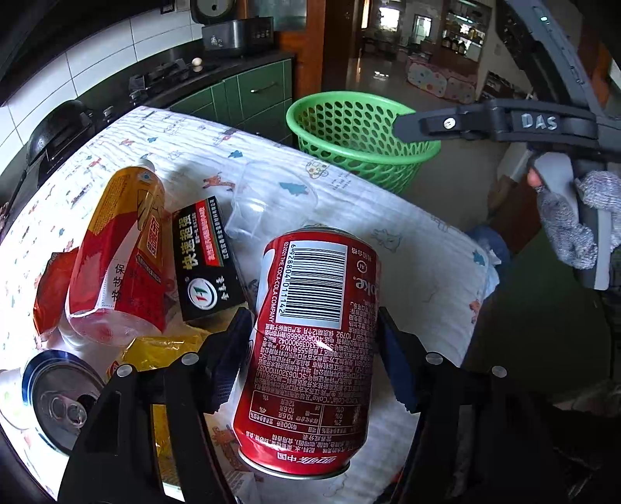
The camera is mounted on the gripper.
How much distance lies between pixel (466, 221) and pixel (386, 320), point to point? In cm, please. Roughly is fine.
Approx. 156 cm

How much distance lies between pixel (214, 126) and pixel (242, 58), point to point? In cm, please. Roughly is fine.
Approx. 75 cm

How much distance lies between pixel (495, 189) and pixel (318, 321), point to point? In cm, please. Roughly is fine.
Approx. 188 cm

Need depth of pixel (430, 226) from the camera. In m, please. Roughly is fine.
Approx. 0.21 m

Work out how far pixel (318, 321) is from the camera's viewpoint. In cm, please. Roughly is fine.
Approx. 9 cm

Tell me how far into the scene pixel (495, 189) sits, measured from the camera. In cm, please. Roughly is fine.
Approx. 133 cm

